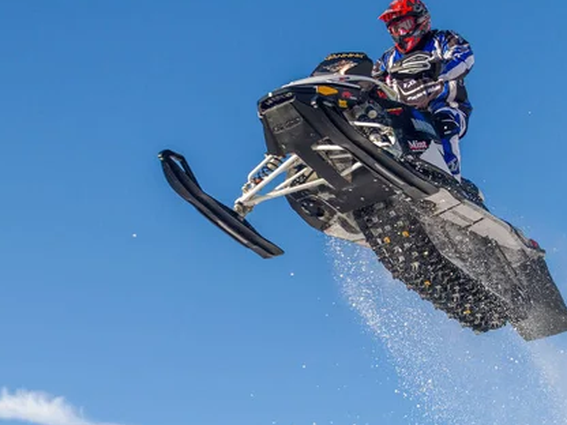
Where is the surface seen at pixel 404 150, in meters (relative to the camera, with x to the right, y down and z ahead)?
(1.30, -0.67, 11.08)

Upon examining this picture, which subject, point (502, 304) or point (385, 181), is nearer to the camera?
point (385, 181)

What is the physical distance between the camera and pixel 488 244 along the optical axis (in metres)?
13.0

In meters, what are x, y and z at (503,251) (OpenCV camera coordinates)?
(2.82, 0.50, 13.22)

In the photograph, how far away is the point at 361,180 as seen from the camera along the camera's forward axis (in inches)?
448

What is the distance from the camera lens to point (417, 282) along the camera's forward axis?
41.0 feet

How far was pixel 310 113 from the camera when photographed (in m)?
10.5

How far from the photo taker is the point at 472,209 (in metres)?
12.0

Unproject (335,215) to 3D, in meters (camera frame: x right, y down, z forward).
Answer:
(0.64, 0.04, 12.44)

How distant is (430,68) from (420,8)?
903 mm

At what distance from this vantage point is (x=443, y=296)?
12.8 m

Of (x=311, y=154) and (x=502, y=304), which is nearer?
(x=311, y=154)

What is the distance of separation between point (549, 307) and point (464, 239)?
223 centimetres

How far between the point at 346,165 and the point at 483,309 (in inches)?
126

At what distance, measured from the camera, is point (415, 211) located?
1192 cm

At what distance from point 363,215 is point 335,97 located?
75.2 inches

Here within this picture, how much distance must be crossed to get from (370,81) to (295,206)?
1.93 m

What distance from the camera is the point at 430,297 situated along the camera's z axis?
505 inches

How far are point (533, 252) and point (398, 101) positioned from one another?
3.04 meters

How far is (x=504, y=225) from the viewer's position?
1258 centimetres
